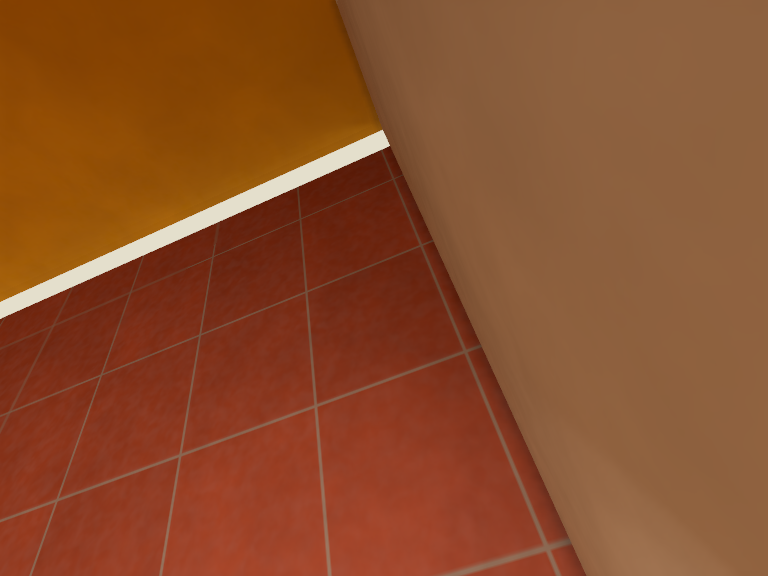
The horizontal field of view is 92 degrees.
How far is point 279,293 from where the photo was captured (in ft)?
5.126

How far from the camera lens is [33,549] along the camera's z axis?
1206mm

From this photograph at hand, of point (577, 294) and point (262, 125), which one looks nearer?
point (577, 294)

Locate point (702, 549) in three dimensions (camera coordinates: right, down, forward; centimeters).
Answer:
(15.7, 12.9, 18.3)

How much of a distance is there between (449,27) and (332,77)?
6.137ft

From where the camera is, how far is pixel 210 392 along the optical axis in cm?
135.9

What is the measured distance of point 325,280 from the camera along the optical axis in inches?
59.69

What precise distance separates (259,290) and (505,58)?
155.9 cm

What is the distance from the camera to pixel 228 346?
1473 mm

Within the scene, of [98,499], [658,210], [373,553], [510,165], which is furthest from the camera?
[98,499]

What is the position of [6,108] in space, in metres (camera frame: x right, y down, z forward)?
(-1.723, -0.820, 1.695)

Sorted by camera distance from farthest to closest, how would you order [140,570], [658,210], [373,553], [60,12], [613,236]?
[60,12] → [140,570] → [373,553] → [613,236] → [658,210]

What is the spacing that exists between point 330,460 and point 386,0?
41.19 inches

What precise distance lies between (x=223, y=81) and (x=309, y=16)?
0.507 metres

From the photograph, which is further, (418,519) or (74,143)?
(74,143)

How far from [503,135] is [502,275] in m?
0.196

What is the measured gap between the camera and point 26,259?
225.5 centimetres

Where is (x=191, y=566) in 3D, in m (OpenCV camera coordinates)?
(-0.522, 0.755, 1.007)

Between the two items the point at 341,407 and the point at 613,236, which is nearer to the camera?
the point at 613,236

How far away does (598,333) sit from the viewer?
206 mm

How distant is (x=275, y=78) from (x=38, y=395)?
184.6 cm

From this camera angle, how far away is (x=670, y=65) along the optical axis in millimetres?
94

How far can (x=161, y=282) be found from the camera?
192.2 centimetres
